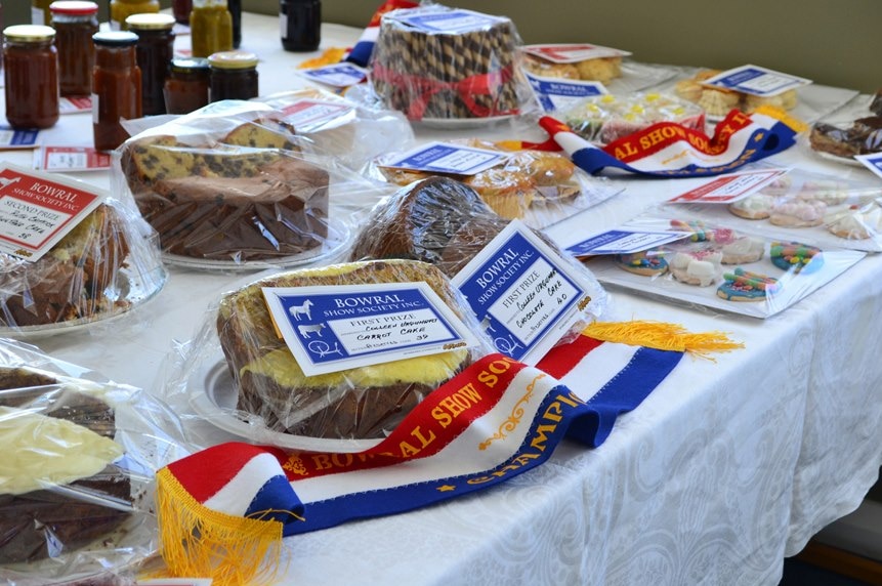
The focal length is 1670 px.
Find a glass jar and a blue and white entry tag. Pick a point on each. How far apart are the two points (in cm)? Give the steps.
Glass jar: at (115, 87), depth ≈ 175.4 cm
Blue and white entry tag: at (364, 325), depth ≈ 121.4 cm
Offset across the image ≈ 37.4 cm
Depth offset = 175.4 − 121.4 = 54.0 cm
Distance = √(offset across the image² + depth offset²) = √(37.4² + 54.0²) = 65.7 cm
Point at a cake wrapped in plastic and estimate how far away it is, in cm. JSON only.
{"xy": [232, 186], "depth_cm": 149.4}
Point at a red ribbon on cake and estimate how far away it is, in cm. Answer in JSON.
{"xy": [457, 87], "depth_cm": 195.2}
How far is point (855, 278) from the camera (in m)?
1.55
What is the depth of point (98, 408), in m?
1.10
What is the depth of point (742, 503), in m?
1.42
